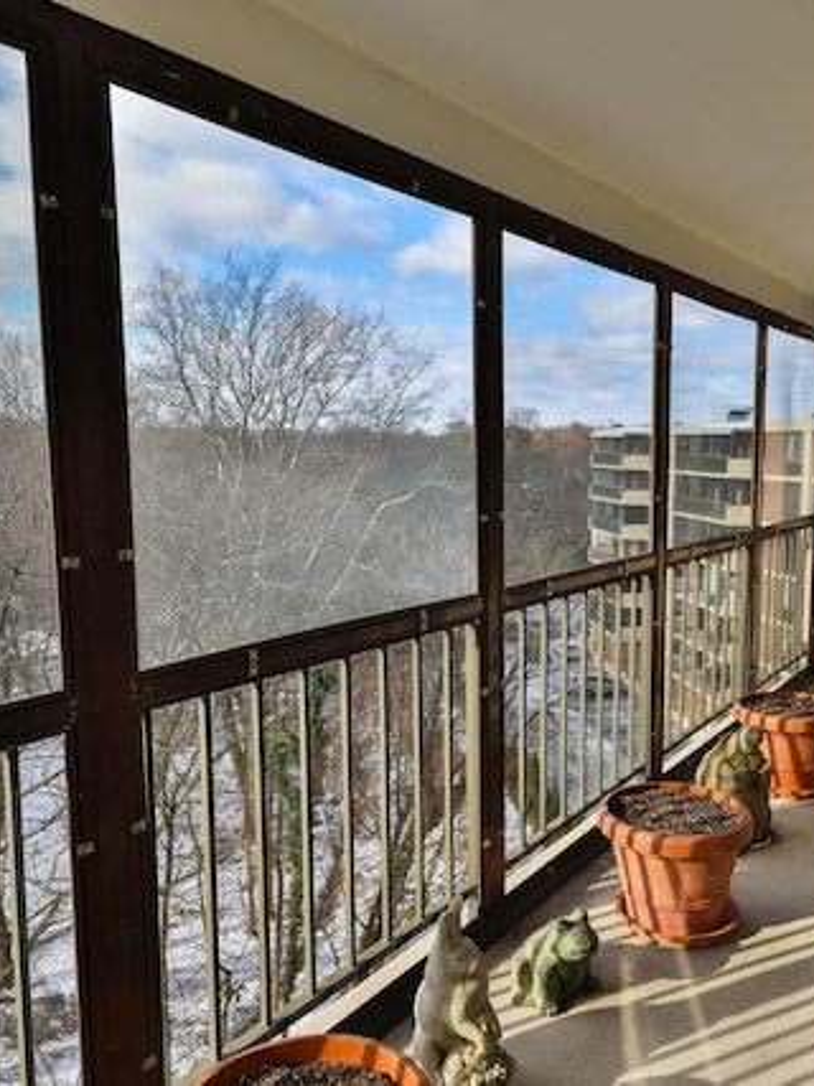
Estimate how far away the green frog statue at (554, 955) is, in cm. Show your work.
Opposite edges: (556, 917), (556, 1015)
Real size: about 24.9 cm
Apparent size = 1015 - 917 = 98 px
Focal length: about 900 px
Depth = focal length * real size / apparent size = 900 * 24.9 / 98 = 228.7 cm
